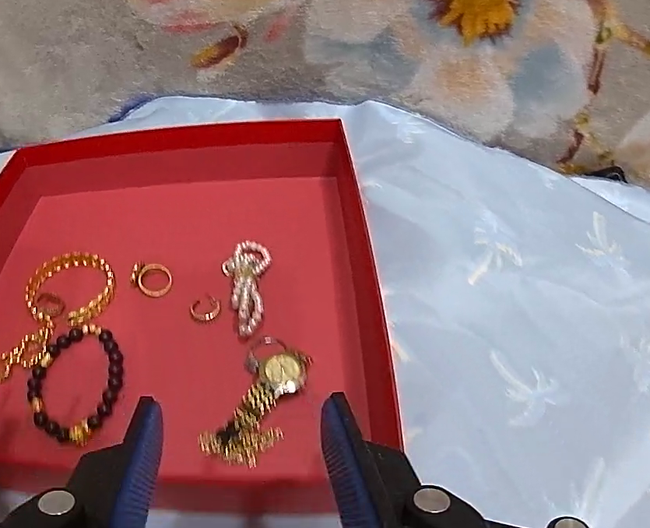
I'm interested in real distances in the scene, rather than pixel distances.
A straight line from point (0, 86) to point (19, 28) would be 7 cm long.
A straight line from point (450, 322) to point (507, 107) would be 19 cm long.
A straight line from point (103, 219) to point (628, 129) would be 42 cm long.
In camera coordinates, point (19, 28) has a depth of 33 cm.
From the camera's viewpoint, the farther of point (103, 219) and point (0, 86) is point (0, 86).
Of point (628, 129) and point (599, 249), the shallower in depth is point (599, 249).
In terms of distance to the camera, between point (507, 107) and point (450, 322) the larger belongs to point (507, 107).
